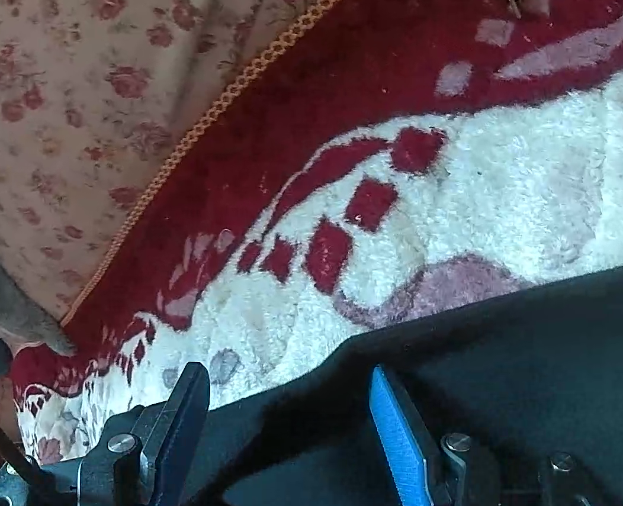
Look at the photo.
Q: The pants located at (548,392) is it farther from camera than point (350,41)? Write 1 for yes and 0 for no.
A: 0
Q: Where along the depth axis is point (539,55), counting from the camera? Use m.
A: Approx. 0.103 metres
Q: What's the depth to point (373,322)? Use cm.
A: Approx. 13.6 centimetres
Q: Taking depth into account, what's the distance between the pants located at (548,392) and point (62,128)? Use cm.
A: Approx. 33.4 centimetres
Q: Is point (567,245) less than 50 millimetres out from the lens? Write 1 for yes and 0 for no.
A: 0
